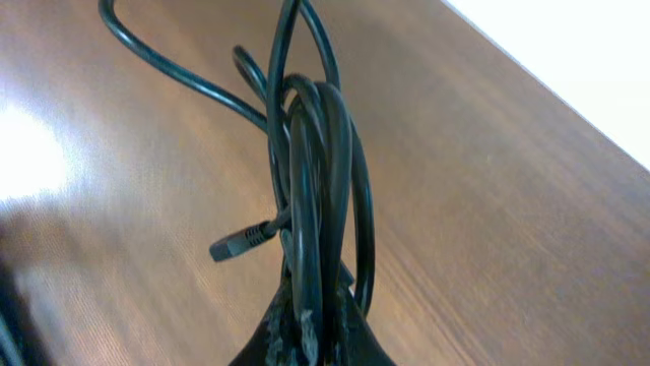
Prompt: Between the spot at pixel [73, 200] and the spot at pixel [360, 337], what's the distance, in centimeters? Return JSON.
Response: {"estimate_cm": 42.4}

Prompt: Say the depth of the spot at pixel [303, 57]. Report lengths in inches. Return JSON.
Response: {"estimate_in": 19.6}

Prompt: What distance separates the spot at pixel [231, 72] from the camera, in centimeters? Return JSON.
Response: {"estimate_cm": 46.9}

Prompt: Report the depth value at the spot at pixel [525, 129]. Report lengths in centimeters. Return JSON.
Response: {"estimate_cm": 49.6}

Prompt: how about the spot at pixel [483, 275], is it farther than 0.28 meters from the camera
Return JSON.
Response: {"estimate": true}

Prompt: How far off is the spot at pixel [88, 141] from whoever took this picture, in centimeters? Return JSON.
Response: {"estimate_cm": 40.1}

